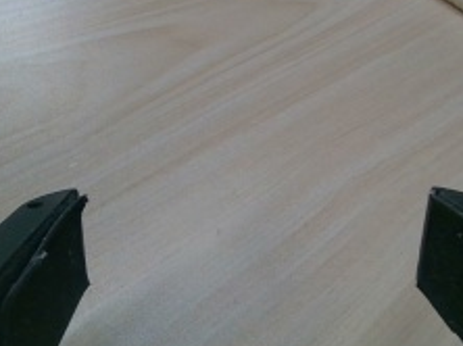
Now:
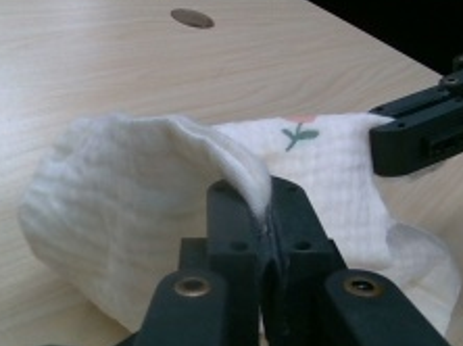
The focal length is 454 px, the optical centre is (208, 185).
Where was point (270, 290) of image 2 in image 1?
on the gripper
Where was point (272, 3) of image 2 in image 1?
out of view
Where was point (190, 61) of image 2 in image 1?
out of view
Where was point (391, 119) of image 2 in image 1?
out of view
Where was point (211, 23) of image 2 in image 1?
out of view
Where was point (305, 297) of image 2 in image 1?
on the gripper
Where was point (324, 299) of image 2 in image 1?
on the gripper
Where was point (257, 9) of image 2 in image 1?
out of view
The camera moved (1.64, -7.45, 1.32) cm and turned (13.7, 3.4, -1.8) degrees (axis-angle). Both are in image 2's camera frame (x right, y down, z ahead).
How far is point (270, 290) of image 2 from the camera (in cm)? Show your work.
In image 1: it moves with the camera, so can't triangulate
Depth ≈ 8.4 cm
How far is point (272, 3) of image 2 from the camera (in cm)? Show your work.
In image 1: out of view, so can't triangulate
Depth ≈ 60.2 cm
